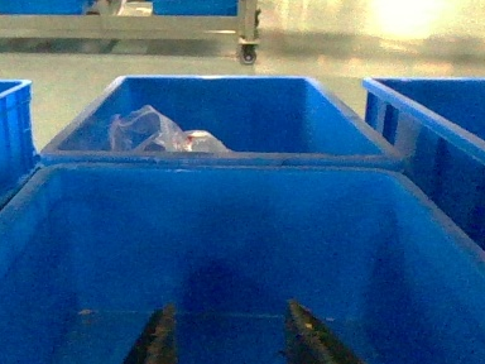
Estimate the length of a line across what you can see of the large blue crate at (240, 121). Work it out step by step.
True span ≈ 34.3 cm
Edges: (75, 119), (364, 123)
Span in the image = √((364 - 75)² + (123 - 119)²) = 289 px
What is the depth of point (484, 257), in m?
0.306
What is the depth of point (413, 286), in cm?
37.9
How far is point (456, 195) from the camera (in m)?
0.553
